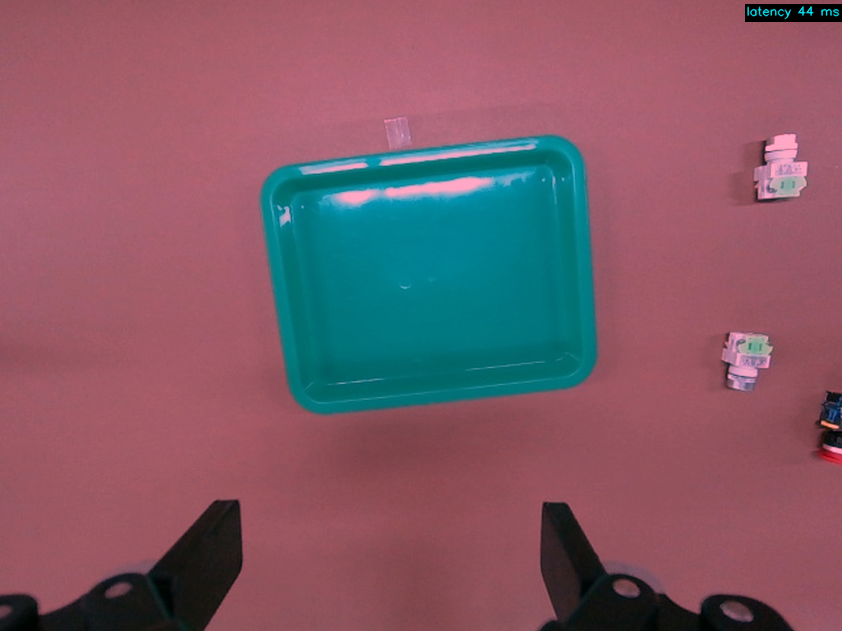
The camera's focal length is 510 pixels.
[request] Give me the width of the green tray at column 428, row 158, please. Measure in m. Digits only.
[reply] 0.329
